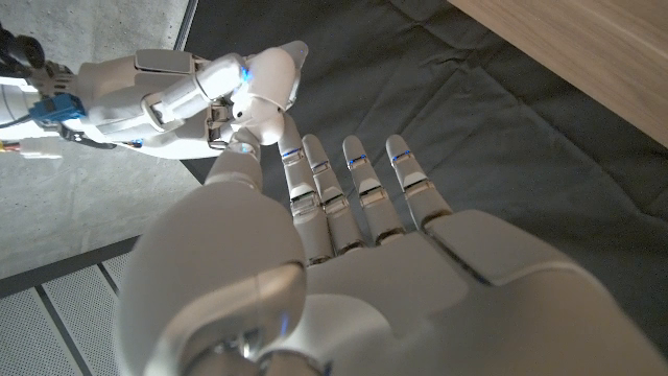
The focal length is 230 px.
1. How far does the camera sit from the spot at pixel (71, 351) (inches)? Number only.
35.6
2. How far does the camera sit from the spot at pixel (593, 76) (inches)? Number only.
13.2
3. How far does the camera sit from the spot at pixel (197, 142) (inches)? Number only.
8.2
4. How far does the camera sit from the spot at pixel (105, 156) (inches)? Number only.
36.3
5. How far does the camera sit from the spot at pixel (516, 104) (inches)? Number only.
17.3
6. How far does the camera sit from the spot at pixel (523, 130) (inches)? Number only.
17.5
